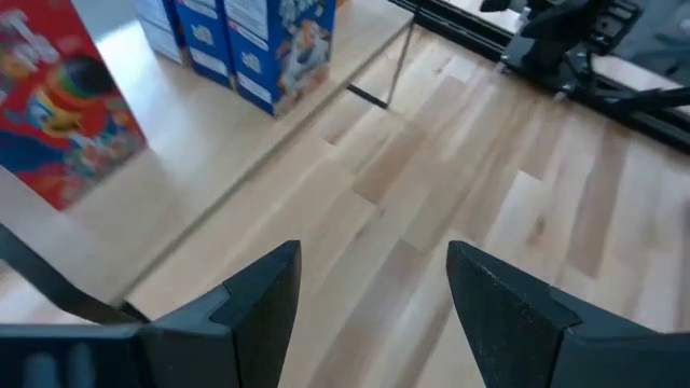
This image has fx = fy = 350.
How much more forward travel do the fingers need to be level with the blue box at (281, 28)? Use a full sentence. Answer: The axial distance from the jaws to the blue box at (281, 28) is 15.2 cm.
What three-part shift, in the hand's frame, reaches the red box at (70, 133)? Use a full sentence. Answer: To bring the fingertips to the red box at (70, 133), the gripper must move 17.0 cm left, 2.2 cm up and 10.3 cm forward.
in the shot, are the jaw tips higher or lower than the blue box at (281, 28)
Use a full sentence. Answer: The jaw tips are lower in the shot.
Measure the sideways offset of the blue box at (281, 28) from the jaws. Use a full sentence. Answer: In the left-right direction, the blue box at (281, 28) is displaced from the claw by 5.3 cm left.
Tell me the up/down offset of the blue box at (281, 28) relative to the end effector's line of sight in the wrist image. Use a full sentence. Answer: In the end effector frame, the vertical misalignment between the approach axis and the blue box at (281, 28) is 8.1 cm up.
